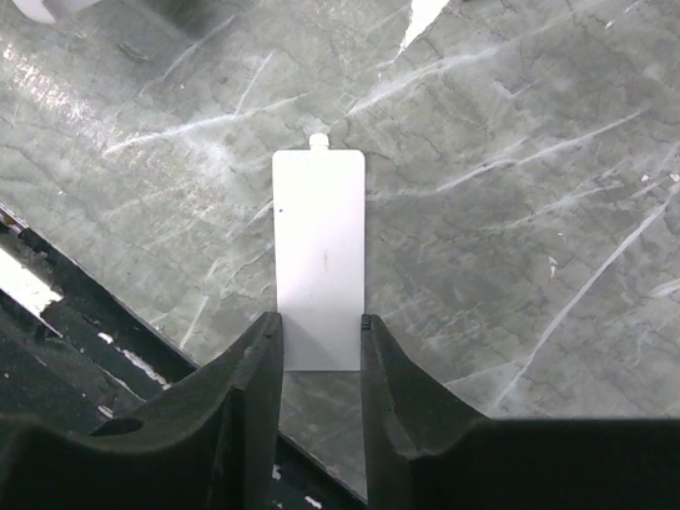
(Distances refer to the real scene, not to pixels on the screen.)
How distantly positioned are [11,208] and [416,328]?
0.12 m

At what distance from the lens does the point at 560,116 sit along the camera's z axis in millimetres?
138

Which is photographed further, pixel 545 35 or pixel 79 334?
pixel 79 334

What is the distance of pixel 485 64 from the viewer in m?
0.14

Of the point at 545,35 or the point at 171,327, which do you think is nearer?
the point at 545,35

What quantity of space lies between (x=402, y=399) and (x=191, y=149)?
0.09m

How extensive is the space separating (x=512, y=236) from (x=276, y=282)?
0.07 m

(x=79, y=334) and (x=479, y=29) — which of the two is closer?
(x=479, y=29)

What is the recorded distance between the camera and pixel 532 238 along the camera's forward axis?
0.15 meters

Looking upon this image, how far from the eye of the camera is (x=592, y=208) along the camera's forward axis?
14.4cm

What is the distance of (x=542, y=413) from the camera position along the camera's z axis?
6.25 inches

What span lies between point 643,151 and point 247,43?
0.346 ft

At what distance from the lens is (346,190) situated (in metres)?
0.14

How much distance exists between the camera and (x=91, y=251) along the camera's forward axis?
149mm

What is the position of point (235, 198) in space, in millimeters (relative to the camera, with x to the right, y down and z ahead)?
(-28, -15, 145)

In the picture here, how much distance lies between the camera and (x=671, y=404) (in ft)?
0.52

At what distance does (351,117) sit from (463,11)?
37 millimetres

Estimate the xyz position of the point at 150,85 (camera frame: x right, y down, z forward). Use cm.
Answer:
(-4.9, -4.3, 13.8)

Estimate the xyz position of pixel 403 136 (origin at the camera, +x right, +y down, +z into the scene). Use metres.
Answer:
(0.016, -0.031, 0.140)

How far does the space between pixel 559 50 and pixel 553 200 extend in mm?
38

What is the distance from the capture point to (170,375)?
0.16 m
